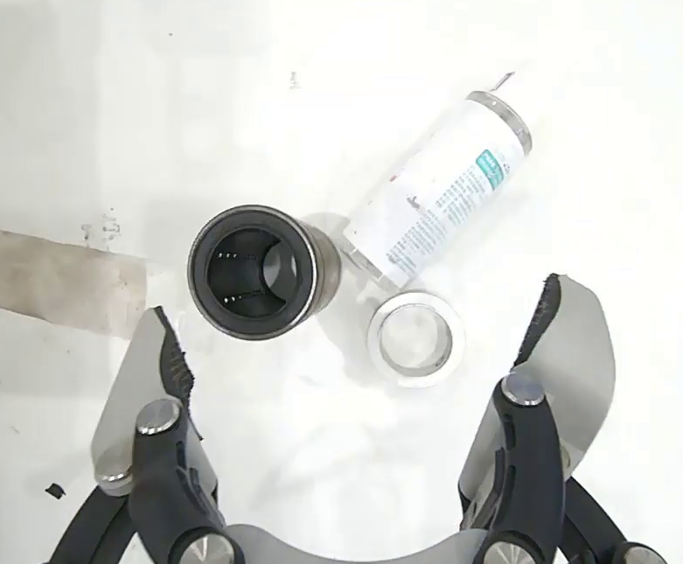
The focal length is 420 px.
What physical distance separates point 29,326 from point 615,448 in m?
0.342

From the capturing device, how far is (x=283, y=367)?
0.237 meters

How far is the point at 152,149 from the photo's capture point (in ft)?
0.797

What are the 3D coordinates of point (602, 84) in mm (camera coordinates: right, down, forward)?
(132, -101, 201)

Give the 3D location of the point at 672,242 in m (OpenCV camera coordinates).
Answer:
(0.170, -0.020, 0.200)

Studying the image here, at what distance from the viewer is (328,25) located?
22.3 centimetres

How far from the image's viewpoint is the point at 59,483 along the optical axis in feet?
0.863

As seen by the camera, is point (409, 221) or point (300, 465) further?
point (300, 465)

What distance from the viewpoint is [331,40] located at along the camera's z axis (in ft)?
0.733

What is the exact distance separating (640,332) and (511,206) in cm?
9.6

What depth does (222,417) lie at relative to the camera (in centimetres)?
24.4

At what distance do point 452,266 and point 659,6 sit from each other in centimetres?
17.3

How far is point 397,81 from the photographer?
0.719 ft

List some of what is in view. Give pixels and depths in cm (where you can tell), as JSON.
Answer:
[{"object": "silver ring", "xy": [416, 340]}, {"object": "black cylinder", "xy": [262, 273]}, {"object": "white bottle", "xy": [442, 185], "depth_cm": 18.0}]

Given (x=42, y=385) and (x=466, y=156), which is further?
(x=42, y=385)

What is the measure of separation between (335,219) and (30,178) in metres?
0.181

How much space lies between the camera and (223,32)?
0.763 ft
